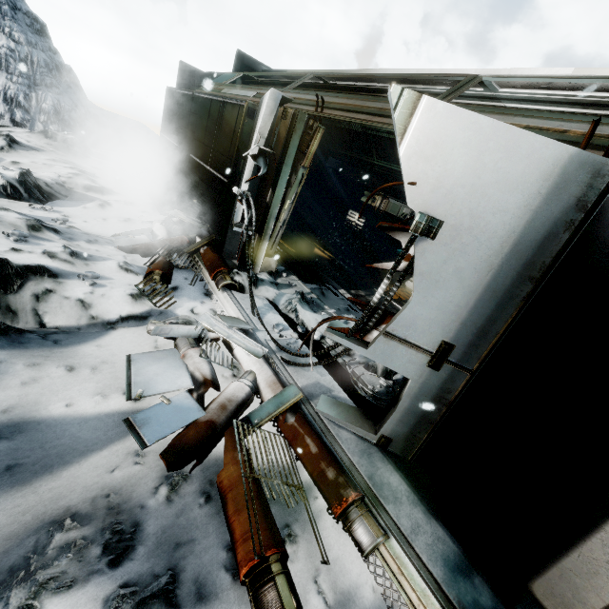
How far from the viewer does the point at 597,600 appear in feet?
6.25

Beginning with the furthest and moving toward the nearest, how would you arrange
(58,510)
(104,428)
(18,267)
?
1. (18,267)
2. (104,428)
3. (58,510)

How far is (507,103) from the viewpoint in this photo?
3.93 m

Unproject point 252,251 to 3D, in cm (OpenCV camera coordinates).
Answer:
(-78, -79, 457)

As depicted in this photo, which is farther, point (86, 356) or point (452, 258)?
point (86, 356)

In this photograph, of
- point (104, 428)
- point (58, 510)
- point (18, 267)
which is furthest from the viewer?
point (18, 267)

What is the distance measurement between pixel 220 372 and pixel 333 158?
14.5 meters

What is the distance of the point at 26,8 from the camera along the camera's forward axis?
37.2 feet

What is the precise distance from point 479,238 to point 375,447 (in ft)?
6.72

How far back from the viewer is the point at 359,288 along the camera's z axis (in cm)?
855

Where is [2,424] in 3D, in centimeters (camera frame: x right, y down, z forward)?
(-226, 90, 228)

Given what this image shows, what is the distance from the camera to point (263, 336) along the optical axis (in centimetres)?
390

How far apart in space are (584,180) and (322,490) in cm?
278

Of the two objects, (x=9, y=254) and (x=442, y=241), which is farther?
(x=9, y=254)

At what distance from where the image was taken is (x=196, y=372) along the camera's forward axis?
301 cm

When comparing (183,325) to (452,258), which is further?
(183,325)

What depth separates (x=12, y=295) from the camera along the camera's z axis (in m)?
3.41

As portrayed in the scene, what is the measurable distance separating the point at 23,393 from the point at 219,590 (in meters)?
2.25

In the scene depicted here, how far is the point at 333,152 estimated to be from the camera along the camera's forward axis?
14.5 meters

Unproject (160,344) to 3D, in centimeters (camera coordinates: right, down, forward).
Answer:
(-170, 48, 360)

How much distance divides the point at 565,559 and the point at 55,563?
302 cm

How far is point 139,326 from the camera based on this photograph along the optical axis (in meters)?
3.85

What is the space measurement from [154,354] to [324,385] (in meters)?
1.86
